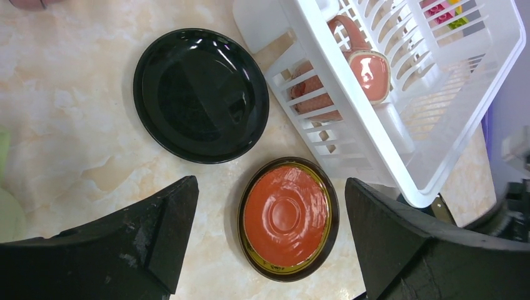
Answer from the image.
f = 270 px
Prompt: Verify: TCP axis passes within 5.1 cm of the black plate at (200, 94).
A) No B) Yes
Response: A)

Prompt: tool tip to the red plate at (287, 215), distance please
A) 5 cm B) 3 cm C) 19 cm D) 10 cm
Response: C)

